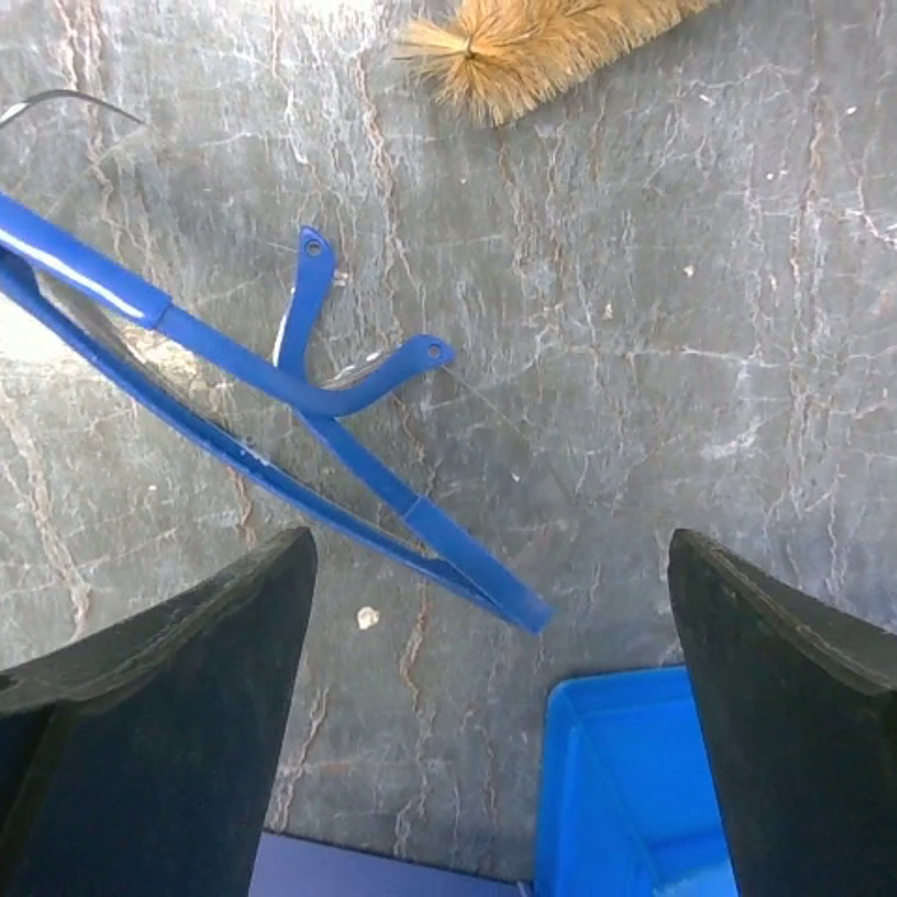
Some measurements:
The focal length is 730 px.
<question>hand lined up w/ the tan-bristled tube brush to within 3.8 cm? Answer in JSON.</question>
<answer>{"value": false}</answer>
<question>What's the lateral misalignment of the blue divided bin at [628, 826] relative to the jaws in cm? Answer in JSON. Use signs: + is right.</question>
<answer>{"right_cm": 3}</answer>
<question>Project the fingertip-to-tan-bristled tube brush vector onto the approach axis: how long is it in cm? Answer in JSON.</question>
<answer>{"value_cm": 8}</answer>
